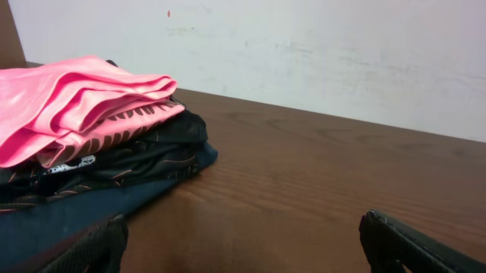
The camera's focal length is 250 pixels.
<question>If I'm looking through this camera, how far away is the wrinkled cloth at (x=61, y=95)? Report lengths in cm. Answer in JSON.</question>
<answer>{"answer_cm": 19.9}</answer>
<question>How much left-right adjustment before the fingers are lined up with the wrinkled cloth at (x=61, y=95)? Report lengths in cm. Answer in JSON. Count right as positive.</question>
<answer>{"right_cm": -14.9}</answer>
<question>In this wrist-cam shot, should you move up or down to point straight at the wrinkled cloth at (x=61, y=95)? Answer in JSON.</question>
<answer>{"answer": "up"}</answer>
